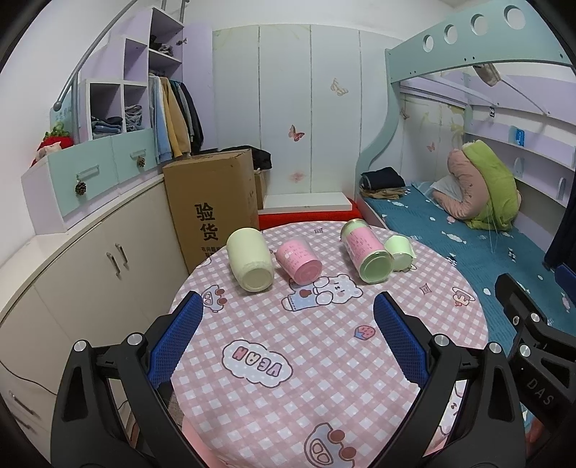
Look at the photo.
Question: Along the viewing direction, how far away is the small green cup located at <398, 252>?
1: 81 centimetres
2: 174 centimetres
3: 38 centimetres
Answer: 3

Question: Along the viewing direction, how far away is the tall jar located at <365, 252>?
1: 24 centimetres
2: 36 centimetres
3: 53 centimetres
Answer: 2

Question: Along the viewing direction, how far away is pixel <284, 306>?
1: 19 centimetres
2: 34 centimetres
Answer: 2

